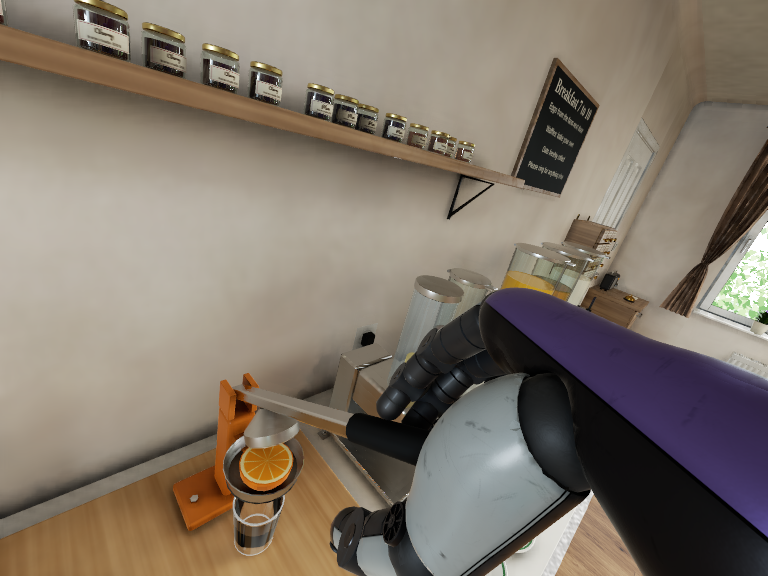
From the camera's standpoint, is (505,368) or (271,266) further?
(271,266)

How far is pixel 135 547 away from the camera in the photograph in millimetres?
501

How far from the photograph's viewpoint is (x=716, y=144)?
269.0cm

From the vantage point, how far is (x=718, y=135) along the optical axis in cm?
267.7

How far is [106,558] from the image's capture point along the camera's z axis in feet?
1.579

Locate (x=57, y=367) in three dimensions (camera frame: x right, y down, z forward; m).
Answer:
(-0.483, 0.118, 0.495)

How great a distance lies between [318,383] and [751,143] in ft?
12.055

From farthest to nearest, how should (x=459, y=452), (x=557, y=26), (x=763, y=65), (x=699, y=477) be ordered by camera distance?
(x=763, y=65), (x=557, y=26), (x=459, y=452), (x=699, y=477)

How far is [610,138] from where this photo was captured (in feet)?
5.621

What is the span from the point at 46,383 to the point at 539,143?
4.649 ft

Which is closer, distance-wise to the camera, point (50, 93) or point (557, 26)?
point (50, 93)

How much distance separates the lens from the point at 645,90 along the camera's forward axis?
1.765 meters

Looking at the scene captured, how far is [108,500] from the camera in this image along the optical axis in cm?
54.8

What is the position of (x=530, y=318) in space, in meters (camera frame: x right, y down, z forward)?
(0.066, 0.014, 0.151)

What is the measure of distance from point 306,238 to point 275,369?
0.329 meters

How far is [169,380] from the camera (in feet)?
2.052

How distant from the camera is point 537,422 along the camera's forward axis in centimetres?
11.0

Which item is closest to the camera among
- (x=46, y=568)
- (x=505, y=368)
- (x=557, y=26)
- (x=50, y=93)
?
(x=505, y=368)

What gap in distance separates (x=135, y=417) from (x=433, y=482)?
0.695 meters

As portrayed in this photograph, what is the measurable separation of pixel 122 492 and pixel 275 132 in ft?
2.163

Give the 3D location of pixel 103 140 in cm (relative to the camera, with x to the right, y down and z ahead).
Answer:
(-35.6, -18.7, 42.4)

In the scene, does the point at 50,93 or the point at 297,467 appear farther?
the point at 297,467

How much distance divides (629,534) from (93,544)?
0.712 m
